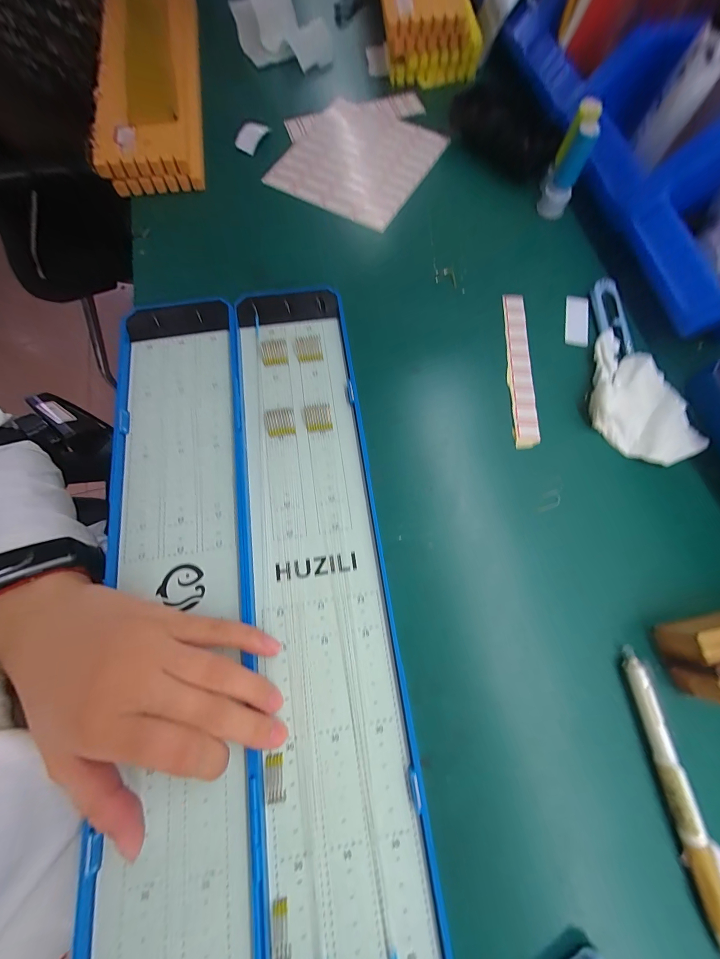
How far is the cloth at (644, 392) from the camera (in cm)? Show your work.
Edges: (599, 335), (690, 458)
Actual size across the view ≈ 11.5 cm
Apparent size = √((690 − 599)² + (458 − 335)²) = 153 px
Focal length ≈ 330 px
Depth = focal length × actual size ÷ apparent size = 330 × 11.5 ÷ 153 = 24.8 cm
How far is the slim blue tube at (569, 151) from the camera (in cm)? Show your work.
Edges: (597, 99), (544, 218)
Actual size across the view ≈ 11.3 cm
Apparent size = √((597 − 544)² + (218 − 99)²) = 130 px
Depth = focal length × actual size ÷ apparent size = 330 × 11.3 ÷ 130 = 28.7 cm
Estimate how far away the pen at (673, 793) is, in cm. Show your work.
Edges: (622, 650), (719, 947)
Actual size across the view ≈ 17.3 cm
Apparent size = √((719 − 622)² + (947 − 650)²) = 312 px
Depth = focal length × actual size ÷ apparent size = 330 × 17.3 ÷ 312 = 18.3 cm
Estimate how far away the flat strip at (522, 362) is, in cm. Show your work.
Edges: (510, 295), (528, 448)
Actual size across the view ≈ 12.4 cm
Apparent size = √((528 − 510)² + (448 − 295)²) = 154 px
Depth = focal length × actual size ÷ apparent size = 330 × 12.4 ÷ 154 = 26.6 cm
